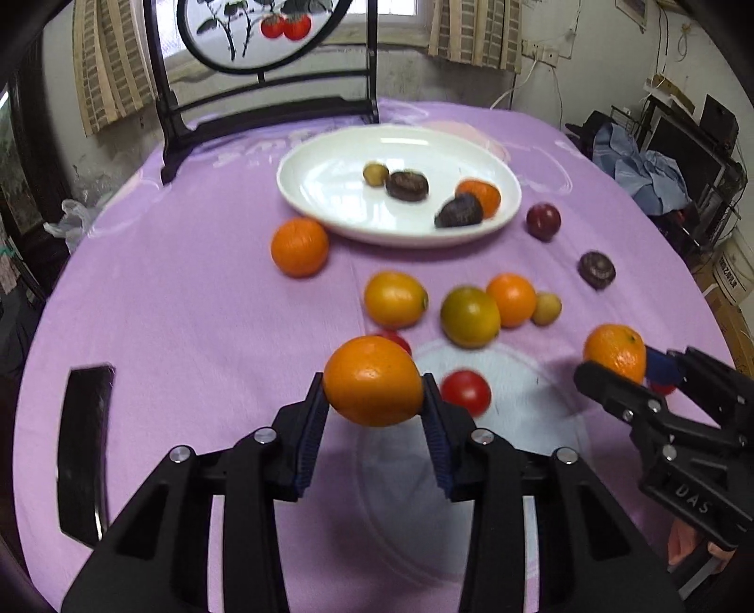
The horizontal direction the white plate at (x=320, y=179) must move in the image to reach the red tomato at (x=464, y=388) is right.
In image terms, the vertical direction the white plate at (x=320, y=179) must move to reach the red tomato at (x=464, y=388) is down.
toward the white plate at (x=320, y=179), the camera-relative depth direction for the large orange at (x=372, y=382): farther
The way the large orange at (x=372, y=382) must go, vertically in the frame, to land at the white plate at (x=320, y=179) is up.
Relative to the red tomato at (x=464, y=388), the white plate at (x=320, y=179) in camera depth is farther.
